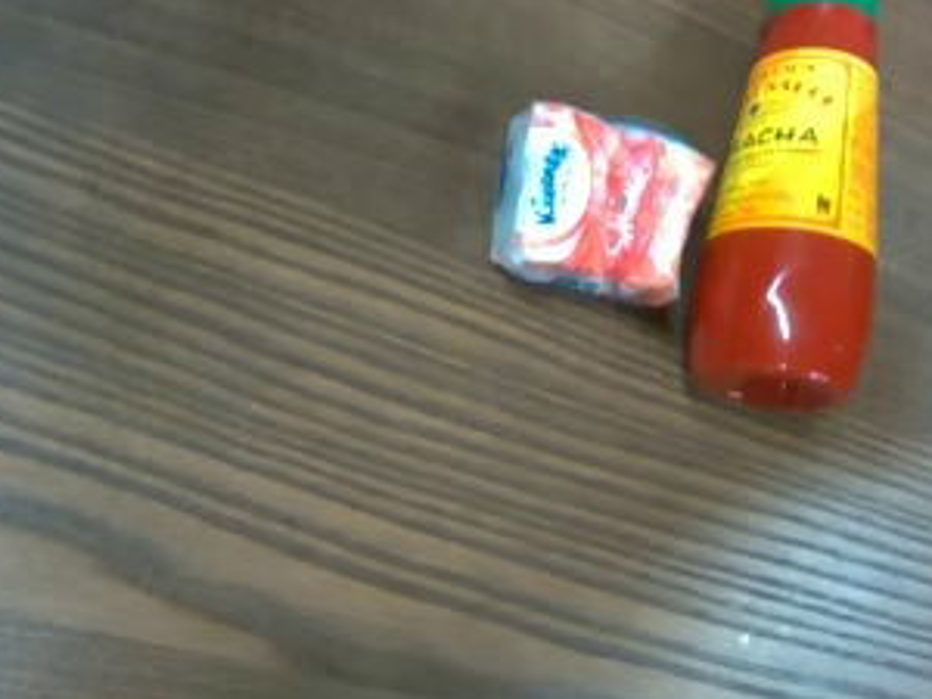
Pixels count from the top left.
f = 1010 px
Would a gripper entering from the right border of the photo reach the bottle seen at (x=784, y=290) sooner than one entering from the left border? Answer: yes
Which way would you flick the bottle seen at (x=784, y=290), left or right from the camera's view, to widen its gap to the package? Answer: right
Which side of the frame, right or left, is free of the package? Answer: left
